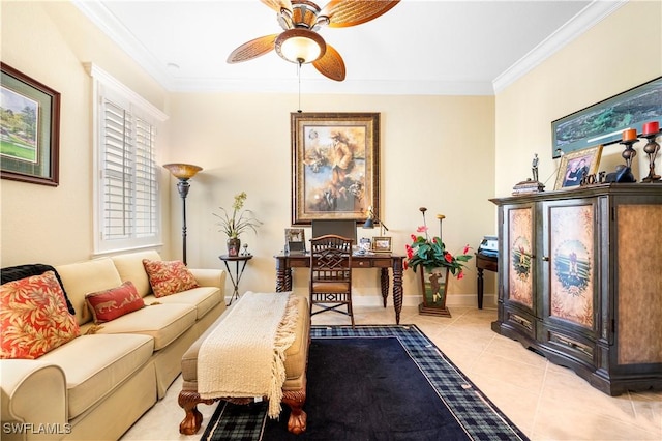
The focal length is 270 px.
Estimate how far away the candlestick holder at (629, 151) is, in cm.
199.1
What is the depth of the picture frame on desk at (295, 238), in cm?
349.4
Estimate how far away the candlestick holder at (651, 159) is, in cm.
192.1
